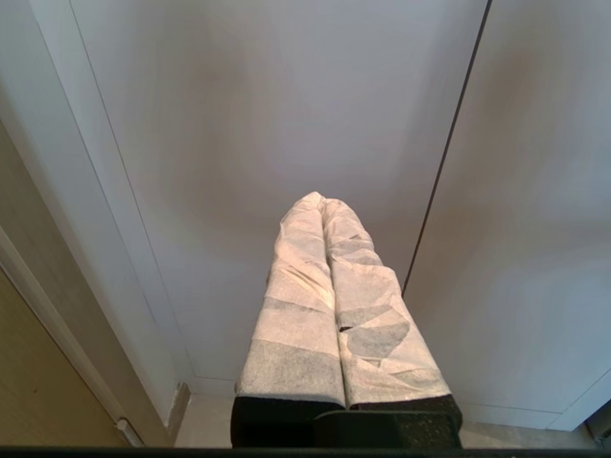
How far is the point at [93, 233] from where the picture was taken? Approximately 606 millimetres.
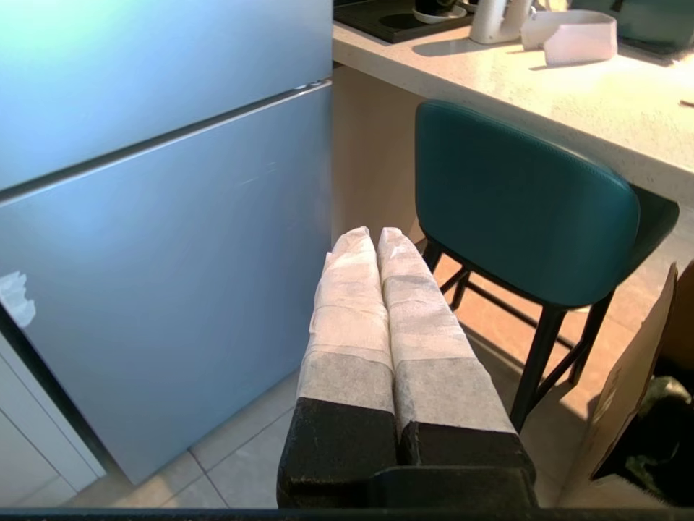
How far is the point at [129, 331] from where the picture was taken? Approximately 783 millimetres.
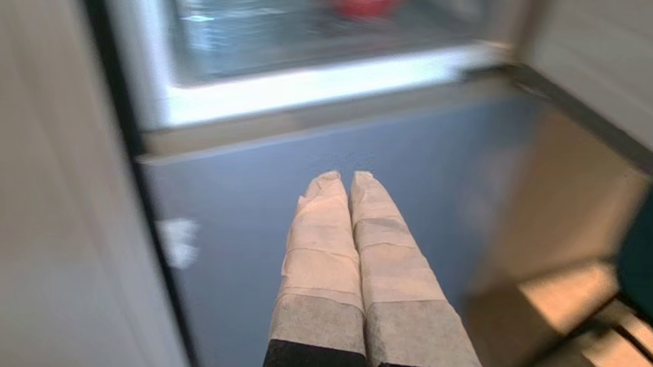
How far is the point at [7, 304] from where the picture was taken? Approximately 703 millimetres.
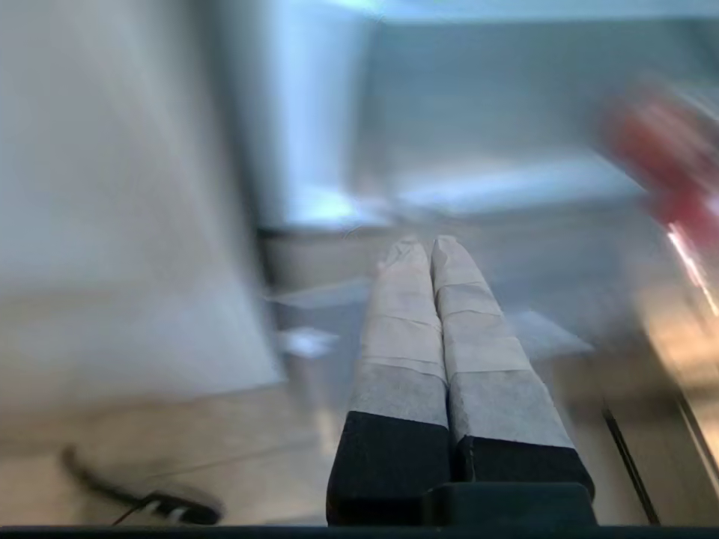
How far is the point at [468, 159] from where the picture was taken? Approximately 445 millimetres.
